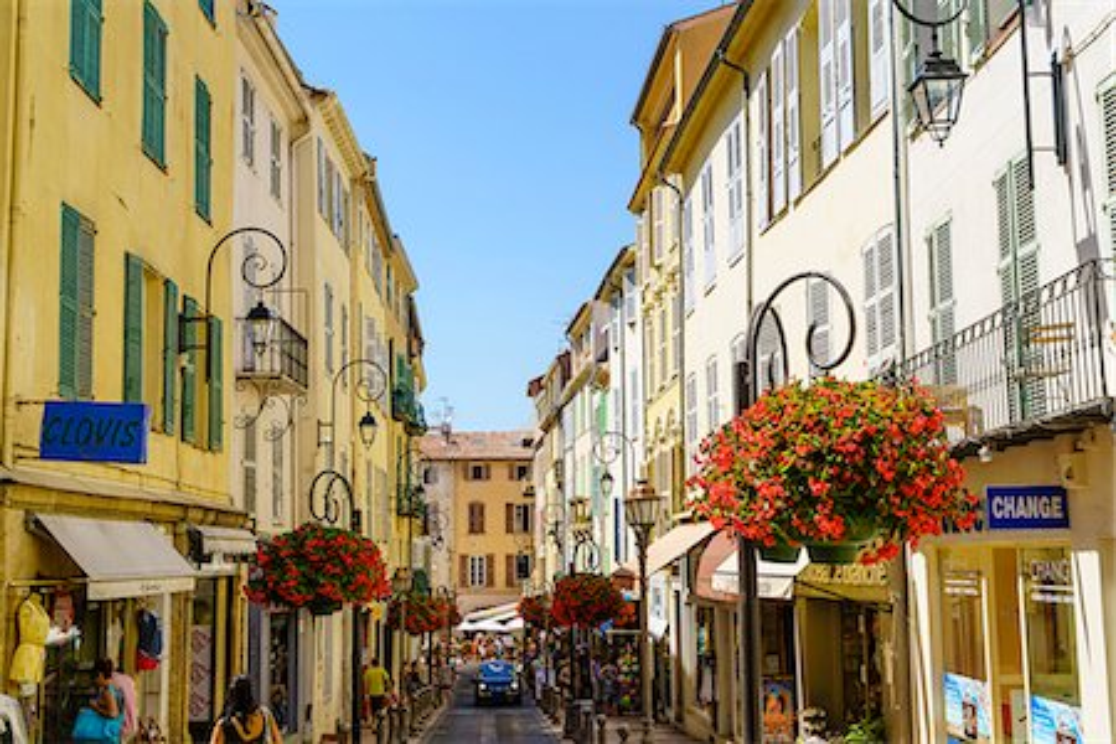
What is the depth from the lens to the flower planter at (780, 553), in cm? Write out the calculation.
Edges: (759, 554), (800, 554)
Real size parallel to the image plane ≈ 25.5 cm
Size in pixels = 800 - 759 = 41 px
Focal length ≈ 1530 px
Distance from the camera = focal length * real size / size in pixels = 1530 * 25.5 / 41 = 951.6 cm
